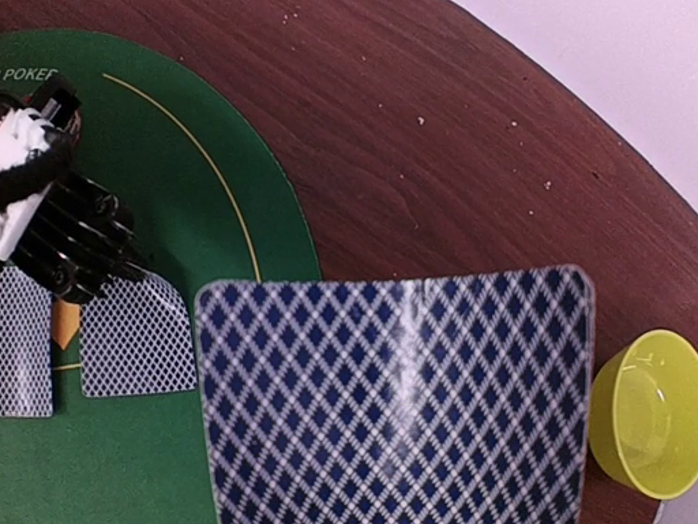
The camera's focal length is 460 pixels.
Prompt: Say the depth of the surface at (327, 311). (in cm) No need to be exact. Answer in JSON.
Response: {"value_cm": 6}

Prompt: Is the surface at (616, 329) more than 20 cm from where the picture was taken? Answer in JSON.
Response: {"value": true}

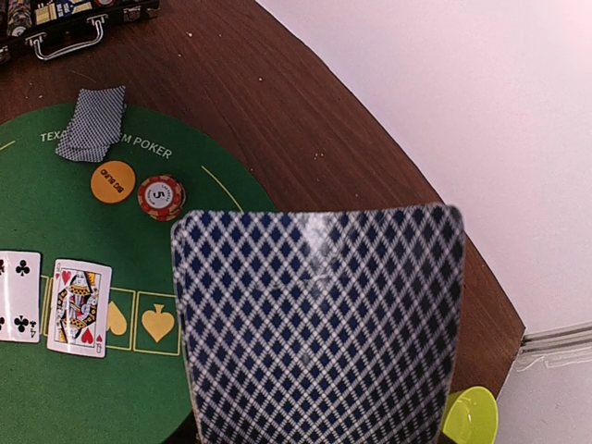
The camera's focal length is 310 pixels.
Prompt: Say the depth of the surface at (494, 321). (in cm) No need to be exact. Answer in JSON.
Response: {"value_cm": 42}

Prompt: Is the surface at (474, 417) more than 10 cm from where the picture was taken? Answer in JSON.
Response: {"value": true}

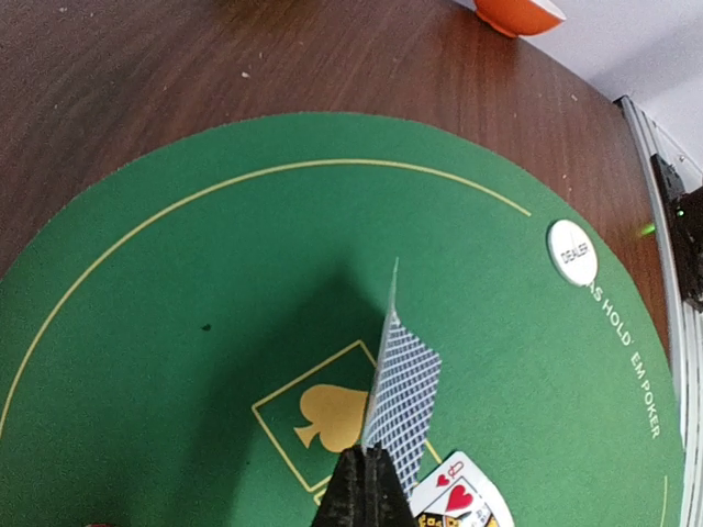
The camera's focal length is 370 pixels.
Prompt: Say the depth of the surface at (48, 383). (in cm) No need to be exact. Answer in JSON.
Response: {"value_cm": 11}

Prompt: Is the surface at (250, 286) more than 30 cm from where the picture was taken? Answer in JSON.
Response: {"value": false}

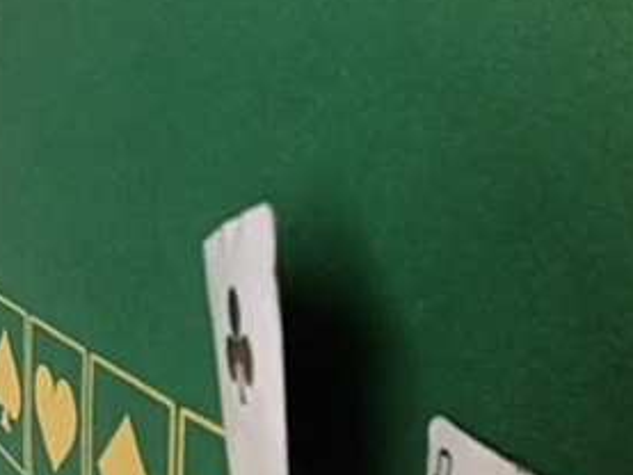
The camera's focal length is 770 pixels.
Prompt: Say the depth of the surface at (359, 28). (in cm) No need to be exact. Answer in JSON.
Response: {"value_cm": 11}

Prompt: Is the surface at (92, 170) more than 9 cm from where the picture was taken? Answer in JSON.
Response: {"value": true}

